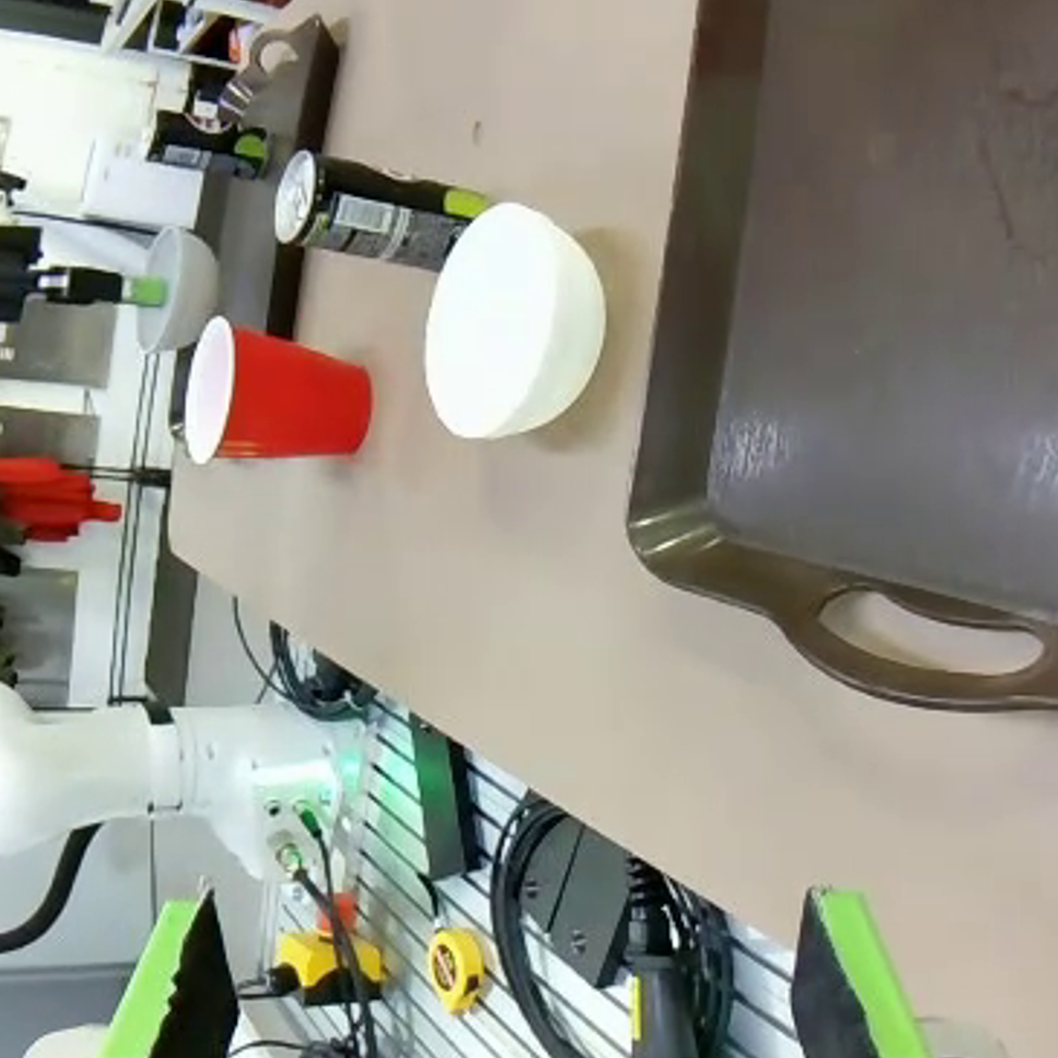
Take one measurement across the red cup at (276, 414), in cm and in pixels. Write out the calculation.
Real size ~ 7.7 cm
Edges: (276, 340), (276, 456)
Size in the image = 456 - 340 = 116 px
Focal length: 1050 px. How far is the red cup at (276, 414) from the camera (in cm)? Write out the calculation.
Distance from the camera = focal length * real size / size in the image = 1050 * 7.7 / 116 = 69.7 cm
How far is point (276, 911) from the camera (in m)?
1.075
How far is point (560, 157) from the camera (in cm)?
52.0
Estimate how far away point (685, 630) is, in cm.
43.1
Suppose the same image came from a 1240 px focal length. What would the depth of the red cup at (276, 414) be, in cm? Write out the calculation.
Distance from the camera = focal length * real size / size in the image = 1240 * 7.7 / 116 = 82.3 cm
